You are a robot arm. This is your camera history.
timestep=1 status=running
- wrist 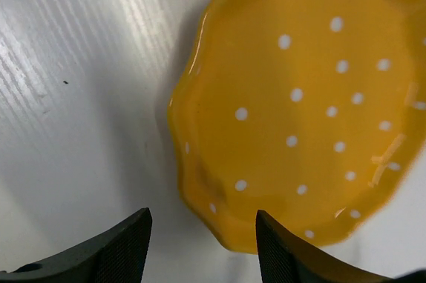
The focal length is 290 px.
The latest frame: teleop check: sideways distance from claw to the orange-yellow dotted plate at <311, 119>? 7.0 cm right.
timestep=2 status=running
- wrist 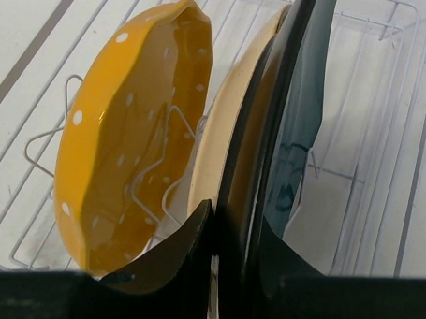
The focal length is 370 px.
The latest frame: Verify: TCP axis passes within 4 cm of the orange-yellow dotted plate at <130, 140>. No.
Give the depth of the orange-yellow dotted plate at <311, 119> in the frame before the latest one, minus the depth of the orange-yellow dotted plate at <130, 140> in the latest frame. -3.1 cm.
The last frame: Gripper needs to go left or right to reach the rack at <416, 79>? Right.
